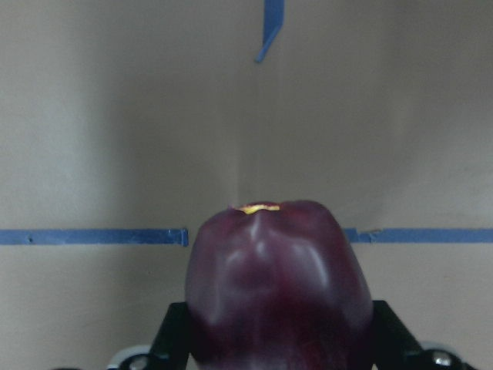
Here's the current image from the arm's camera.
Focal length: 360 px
Q: Robot, how far up or down in your own frame do you need to shift to line up with the maroon apple at pixel (278, 294) in millimeters?
A: In the gripper's frame, the maroon apple at pixel (278, 294)'s up/down displacement from the approach line is 22 millimeters up.
